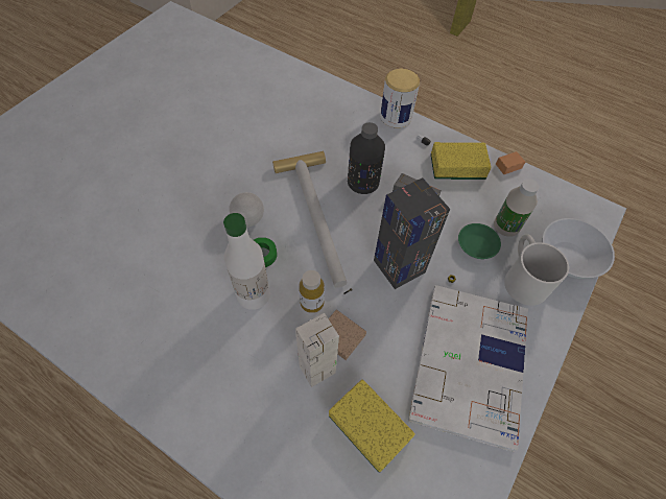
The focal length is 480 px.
How much deeper does point (172, 8) sit in the image than the ball at (247, 208)?
Answer: 42.3 cm
The bowl at (580, 246) is how far from the camera?
Answer: 93.2 cm
point (588, 88) vs the box at (317, 349), which is further away
Answer: point (588, 88)
Is distance camera to point (433, 276) smaller than 70 cm?
Answer: no
camera to point (430, 440) distance pls
Answer: 74.5 cm
